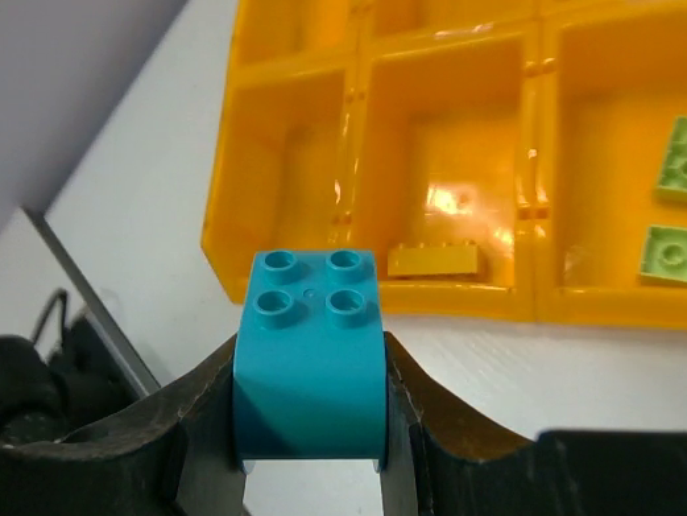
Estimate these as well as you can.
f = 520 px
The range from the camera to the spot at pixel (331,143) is 45.1 cm.
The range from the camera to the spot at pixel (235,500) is 11.1 cm.
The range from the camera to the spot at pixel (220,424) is 9.8 cm.
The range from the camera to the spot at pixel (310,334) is 11.6 cm.
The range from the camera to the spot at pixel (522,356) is 34.9 cm.
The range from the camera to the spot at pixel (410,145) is 41.7 cm.
